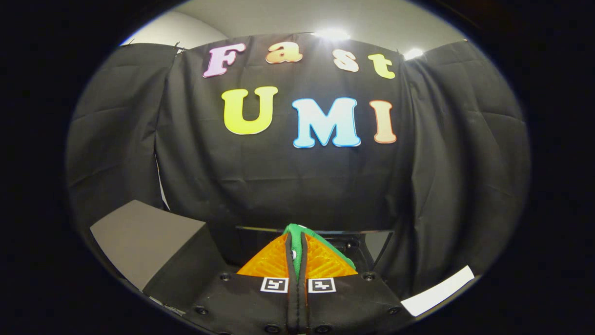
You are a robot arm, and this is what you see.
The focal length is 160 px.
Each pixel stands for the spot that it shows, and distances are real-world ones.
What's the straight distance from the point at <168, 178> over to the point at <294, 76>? Approximately 105.3 centimeters.
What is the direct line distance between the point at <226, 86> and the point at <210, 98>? Around 13.0 centimeters.
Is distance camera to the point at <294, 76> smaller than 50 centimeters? no
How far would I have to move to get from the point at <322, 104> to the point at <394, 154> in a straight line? About 54.9 centimeters apart.
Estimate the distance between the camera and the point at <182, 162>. Close to 79.1 centimeters.
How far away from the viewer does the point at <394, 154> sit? Somewhere near 85.3 centimeters.
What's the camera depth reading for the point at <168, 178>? The depth is 75.1 centimeters.
